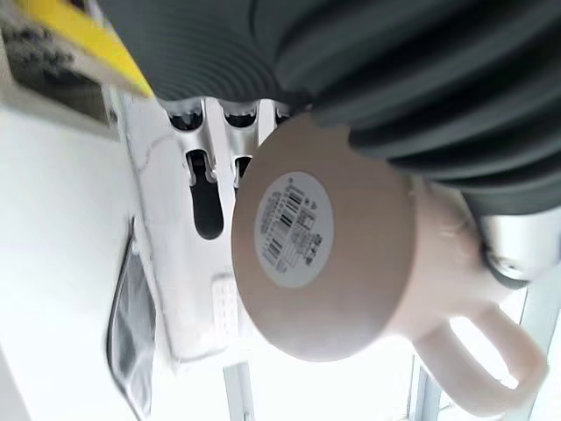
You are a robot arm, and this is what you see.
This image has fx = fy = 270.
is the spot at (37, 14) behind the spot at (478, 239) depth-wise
Yes.
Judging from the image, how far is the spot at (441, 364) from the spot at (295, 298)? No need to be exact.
Roughly 49mm in a straight line.
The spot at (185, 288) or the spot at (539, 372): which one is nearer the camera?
The spot at (539, 372) is closest.
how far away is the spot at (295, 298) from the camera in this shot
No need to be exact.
Around 96mm.
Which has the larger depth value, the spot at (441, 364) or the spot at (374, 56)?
The spot at (441, 364), it's more distant.
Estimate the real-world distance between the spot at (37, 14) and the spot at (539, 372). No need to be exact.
It's about 432mm.
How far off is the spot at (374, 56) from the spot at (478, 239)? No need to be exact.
Around 59mm.
